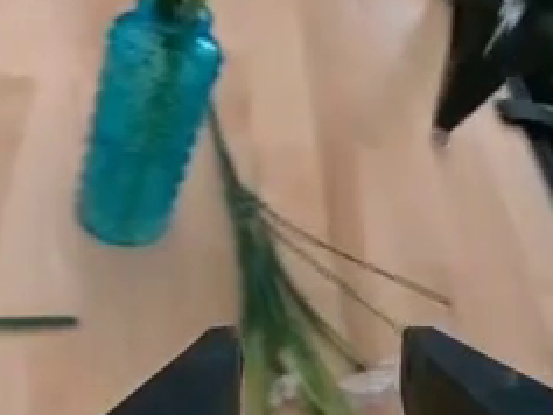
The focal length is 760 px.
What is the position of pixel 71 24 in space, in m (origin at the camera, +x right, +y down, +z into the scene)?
(-0.144, -0.128, 0.529)

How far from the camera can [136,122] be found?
350 mm

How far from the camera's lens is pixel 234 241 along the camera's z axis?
1.440 ft

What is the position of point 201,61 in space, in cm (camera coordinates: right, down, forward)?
(-3.3, -6.4, 33.8)

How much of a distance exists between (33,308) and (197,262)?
9.4 cm

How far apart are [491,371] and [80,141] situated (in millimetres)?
398

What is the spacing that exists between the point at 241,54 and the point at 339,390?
0.943ft

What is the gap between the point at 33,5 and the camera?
530mm

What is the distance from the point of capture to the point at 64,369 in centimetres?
34.8

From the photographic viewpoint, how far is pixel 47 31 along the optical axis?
0.517 m

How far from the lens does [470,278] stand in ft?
1.586

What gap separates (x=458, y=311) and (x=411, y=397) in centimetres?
37.4

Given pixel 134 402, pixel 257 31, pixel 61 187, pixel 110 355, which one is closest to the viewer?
pixel 134 402

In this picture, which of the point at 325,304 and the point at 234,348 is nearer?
the point at 234,348

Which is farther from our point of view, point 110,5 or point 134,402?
point 110,5

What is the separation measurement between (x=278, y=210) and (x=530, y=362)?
0.176 m

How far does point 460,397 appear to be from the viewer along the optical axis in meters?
0.082

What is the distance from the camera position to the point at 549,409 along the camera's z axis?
78 millimetres

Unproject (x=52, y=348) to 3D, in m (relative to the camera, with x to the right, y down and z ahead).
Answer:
(-0.107, 0.067, 0.353)

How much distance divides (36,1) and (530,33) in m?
0.337

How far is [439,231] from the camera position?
507 millimetres

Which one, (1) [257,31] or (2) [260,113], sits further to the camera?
(1) [257,31]

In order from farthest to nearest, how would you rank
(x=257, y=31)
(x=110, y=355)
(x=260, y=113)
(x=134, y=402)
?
(x=257, y=31) > (x=260, y=113) > (x=110, y=355) > (x=134, y=402)
